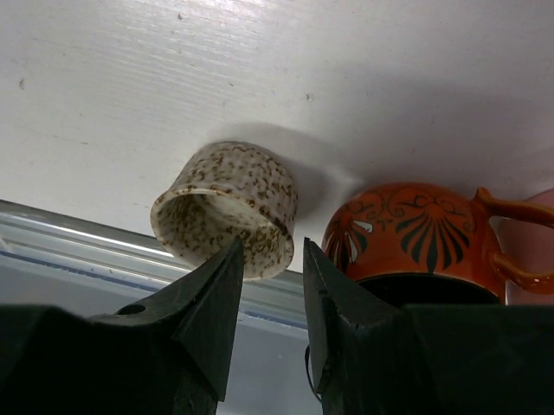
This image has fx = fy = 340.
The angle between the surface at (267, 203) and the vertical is 9°.
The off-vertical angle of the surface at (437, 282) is 87°.
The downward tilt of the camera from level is 43°.
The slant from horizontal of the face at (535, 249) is 86°.
